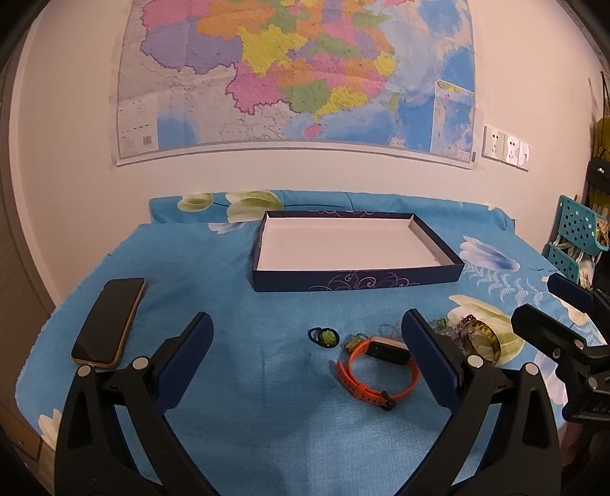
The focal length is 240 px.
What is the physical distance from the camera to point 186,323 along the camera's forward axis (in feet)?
0.727

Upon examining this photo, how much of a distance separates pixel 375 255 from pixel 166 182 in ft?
1.590

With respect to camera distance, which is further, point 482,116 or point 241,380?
point 482,116

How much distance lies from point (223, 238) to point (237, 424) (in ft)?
1.010

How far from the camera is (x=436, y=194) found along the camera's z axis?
0.515 m

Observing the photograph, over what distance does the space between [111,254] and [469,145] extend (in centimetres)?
82.9

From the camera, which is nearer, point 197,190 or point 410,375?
point 410,375

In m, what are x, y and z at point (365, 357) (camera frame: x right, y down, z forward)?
(0.055, 0.105, 0.200)

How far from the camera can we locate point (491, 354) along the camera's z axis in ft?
0.590

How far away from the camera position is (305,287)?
11.00 inches

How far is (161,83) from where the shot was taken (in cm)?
35.5

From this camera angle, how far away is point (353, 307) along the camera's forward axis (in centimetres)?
26.1

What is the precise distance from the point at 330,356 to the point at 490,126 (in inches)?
26.33

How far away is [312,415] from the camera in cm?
14.8

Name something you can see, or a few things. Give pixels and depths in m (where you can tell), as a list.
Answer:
- map (297, 72): 0.378 m
- green ring (324, 337)
- bangle (481, 339)

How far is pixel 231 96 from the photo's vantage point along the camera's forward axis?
39.5cm

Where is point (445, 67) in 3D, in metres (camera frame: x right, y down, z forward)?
(0.328, -0.422, 0.357)

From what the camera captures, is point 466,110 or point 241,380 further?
point 466,110
